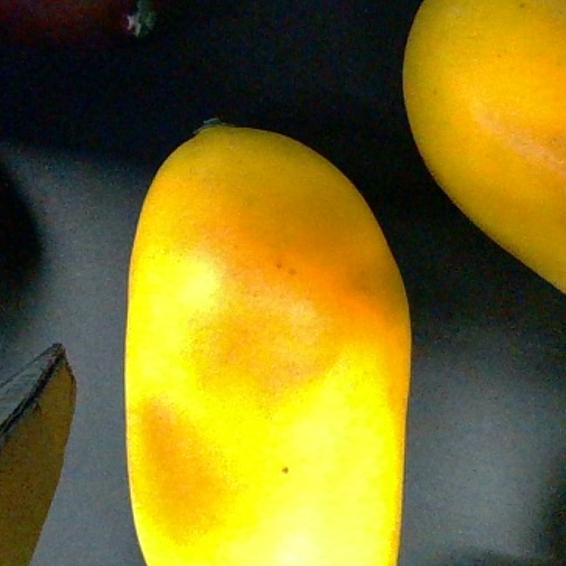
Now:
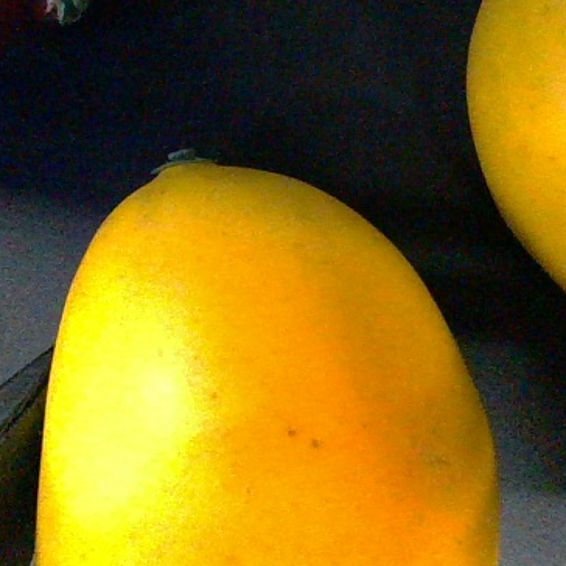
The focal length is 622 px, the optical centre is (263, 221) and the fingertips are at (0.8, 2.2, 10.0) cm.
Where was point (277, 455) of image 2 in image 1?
[271, 277]
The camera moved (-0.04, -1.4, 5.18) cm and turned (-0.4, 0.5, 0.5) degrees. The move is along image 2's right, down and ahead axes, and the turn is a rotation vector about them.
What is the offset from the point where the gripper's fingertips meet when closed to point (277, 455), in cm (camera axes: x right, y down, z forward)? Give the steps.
In image 1: (271, 277)
Lens distortion: small
Corrected for the turn = (271, 277) rotated by (0.4, -0.5, -0.5) degrees = (266, 273)
Parallax in y = 273 - 455 = -182 px
Pixels from centre = 273 - 221 = 52 px
Depth = (focal length * move down - pixels from centre * move ahead) / parallax = (622 * (-1.4) - 52 * 5.18) / (-182) = (-870.8 - 269.36) / (-182) = -1140.16 / (-182) = 6.3 cm
Right of the camera = (x - centre x) * depth / focal length = (277 - 263) * 6.3 / 622 = 0.1 cm
Down from the camera = (y - centre y) * depth / focal length = (455 - 221) * 6.3 / 622 = 2.4 cm
Offset = (right, down, depth) - fingertips = (0.1, 2.4, 6.3) - (0.8, 2.2, 10.0) = (-0.7, 0.2, -3.7) cm
Is that point where the fingertips would close? maybe
